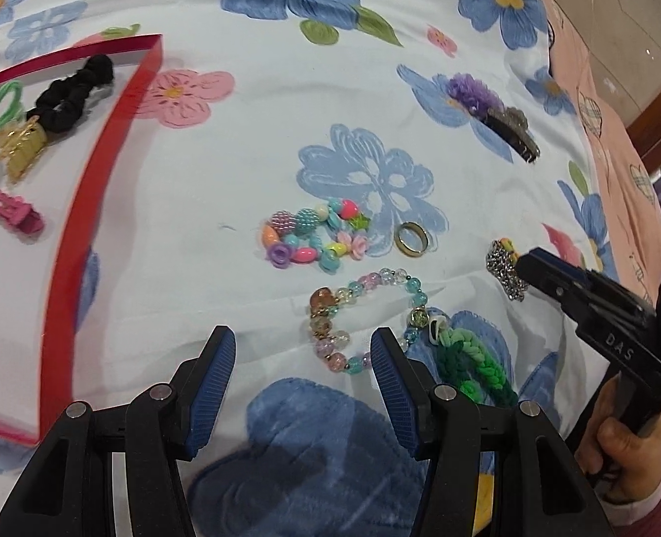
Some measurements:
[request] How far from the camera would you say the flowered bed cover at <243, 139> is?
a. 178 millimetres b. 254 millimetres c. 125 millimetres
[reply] a
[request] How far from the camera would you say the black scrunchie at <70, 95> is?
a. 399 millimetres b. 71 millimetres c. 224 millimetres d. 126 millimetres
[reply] d
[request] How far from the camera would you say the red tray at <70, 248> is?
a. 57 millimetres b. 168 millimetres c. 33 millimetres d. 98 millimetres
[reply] d
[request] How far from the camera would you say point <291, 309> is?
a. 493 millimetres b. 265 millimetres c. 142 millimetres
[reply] c
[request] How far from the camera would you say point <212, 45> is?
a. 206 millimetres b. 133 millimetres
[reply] a
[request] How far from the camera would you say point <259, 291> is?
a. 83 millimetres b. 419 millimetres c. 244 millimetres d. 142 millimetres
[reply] d
